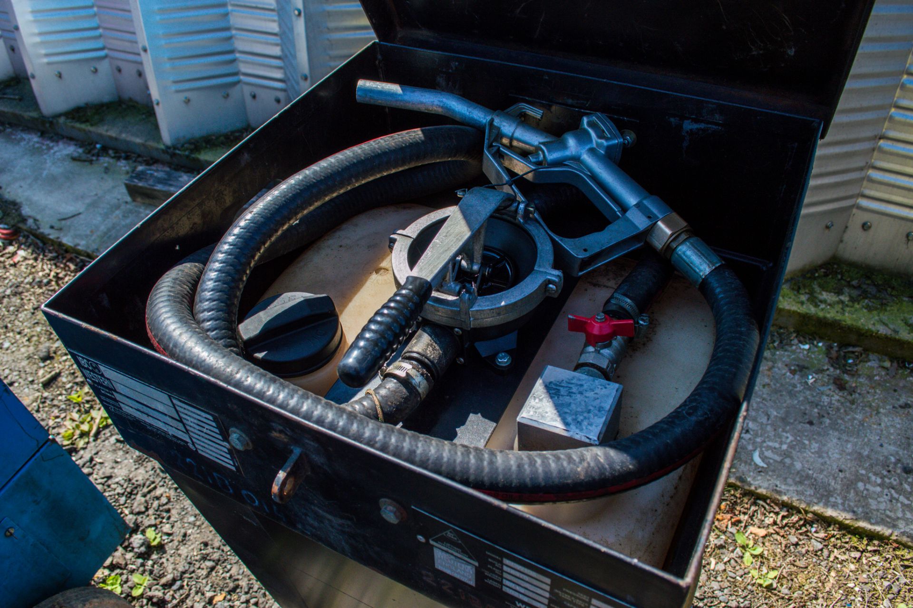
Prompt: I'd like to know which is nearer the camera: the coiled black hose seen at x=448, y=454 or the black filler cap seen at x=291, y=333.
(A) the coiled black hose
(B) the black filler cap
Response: (A)

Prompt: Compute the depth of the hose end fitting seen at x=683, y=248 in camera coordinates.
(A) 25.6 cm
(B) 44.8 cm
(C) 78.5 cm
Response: (C)

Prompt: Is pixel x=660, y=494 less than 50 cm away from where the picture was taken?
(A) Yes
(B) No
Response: (B)

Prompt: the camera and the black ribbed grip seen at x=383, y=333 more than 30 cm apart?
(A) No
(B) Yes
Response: (B)

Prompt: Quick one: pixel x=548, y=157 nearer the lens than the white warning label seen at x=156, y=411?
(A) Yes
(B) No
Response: (B)

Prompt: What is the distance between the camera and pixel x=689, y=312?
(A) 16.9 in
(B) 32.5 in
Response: (B)

